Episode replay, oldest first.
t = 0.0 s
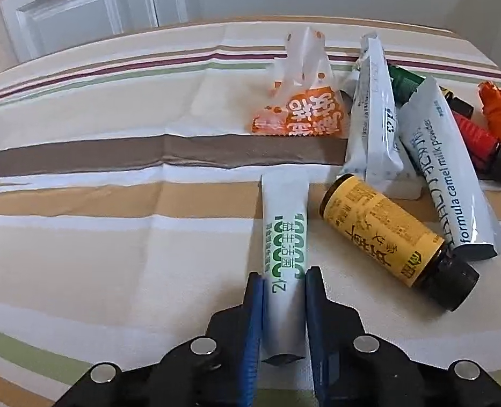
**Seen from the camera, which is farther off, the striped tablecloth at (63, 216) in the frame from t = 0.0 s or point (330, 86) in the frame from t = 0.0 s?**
point (330, 86) in the frame from t = 0.0 s

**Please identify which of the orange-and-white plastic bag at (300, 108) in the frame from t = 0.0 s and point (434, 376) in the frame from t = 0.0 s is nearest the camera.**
point (434, 376) in the frame from t = 0.0 s

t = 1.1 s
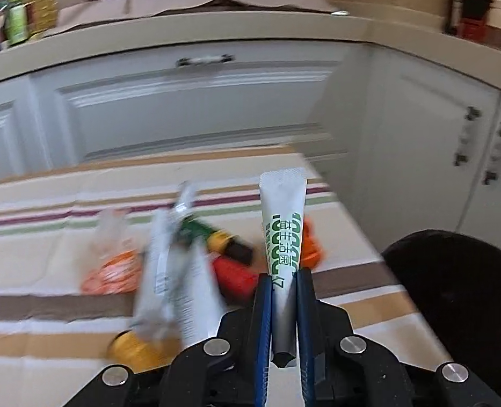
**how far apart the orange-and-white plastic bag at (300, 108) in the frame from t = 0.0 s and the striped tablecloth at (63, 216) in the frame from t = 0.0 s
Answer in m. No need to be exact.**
0.15 m

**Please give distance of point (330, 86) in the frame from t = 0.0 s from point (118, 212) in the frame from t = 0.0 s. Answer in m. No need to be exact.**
0.14 m

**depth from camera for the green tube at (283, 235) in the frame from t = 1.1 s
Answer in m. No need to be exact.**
0.13 m

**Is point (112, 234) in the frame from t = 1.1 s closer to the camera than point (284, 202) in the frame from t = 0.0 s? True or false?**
false

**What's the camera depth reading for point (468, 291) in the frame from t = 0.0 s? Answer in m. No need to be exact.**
0.10 m

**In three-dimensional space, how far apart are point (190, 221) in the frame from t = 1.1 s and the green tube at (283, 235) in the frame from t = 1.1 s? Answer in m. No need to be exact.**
0.17 m

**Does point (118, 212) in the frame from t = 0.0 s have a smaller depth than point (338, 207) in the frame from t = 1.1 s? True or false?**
true

